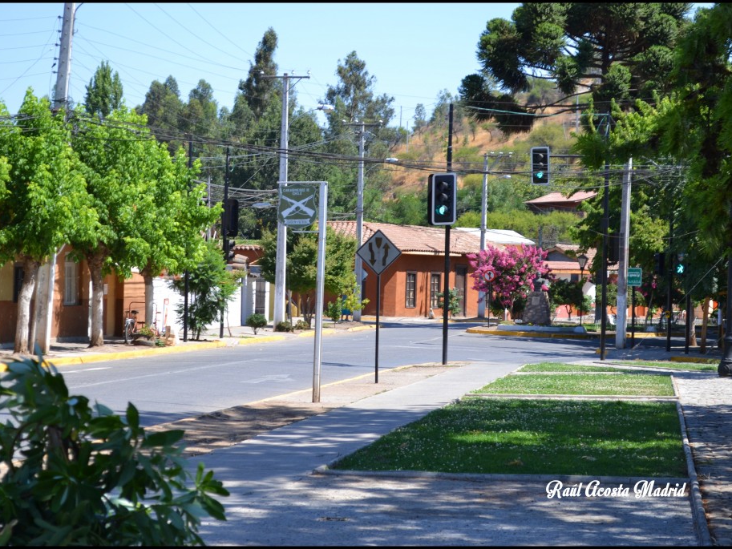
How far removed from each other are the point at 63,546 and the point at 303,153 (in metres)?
30.2

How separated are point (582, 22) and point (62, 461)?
34.3 metres

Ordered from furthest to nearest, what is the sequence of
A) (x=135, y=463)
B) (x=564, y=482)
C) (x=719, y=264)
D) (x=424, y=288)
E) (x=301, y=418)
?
(x=424, y=288), (x=719, y=264), (x=301, y=418), (x=564, y=482), (x=135, y=463)

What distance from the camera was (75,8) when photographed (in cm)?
2212

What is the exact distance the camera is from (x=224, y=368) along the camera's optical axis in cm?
2106

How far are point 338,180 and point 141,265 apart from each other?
41.0m

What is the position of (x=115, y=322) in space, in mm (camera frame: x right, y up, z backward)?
(-8616, -1657, -31310)

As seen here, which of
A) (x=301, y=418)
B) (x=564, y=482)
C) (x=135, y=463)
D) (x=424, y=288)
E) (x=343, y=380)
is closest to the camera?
(x=135, y=463)

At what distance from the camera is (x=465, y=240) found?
196 ft

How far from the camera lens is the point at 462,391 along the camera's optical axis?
17174 mm

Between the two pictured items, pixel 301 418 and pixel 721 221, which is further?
pixel 301 418

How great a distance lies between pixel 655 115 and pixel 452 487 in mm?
24553

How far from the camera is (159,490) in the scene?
13.2 feet

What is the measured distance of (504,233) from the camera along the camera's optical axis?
68.8 meters

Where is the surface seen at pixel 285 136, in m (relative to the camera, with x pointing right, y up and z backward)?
(-3.08, 5.25, -34.70)

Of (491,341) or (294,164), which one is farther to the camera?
(294,164)

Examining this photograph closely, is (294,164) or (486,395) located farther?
(294,164)

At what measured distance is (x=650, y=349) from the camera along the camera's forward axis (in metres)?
33.5

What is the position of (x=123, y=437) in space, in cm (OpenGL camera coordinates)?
(-104, -70, -390)

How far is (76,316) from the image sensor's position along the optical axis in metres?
28.7

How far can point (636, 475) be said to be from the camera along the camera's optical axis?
8.80 metres

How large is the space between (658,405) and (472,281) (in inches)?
1741

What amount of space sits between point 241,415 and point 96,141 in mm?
13518
